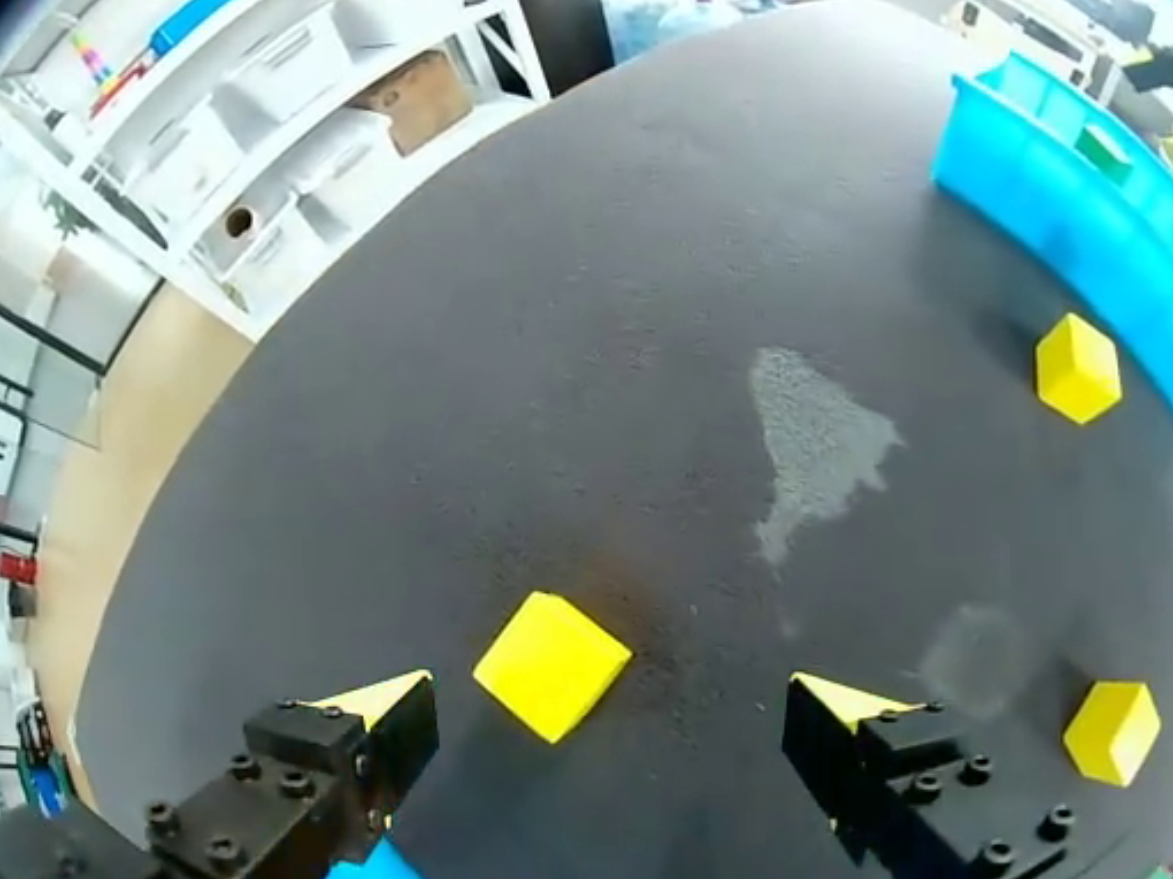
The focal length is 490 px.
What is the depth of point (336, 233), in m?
1.038
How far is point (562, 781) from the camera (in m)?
0.140
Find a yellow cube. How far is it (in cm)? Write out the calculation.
Position in the image: (553, 661)
Edges: (505, 629), (595, 701)
Size in pixels = sqrt((595 - 505)**2 + (701 - 629)**2) = 115 px
Actual size ~ 3.1 cm
Depth = focal length * actual size / size in pixels = 490 * 3.1 / 115 = 13.2 cm
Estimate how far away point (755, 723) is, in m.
0.135
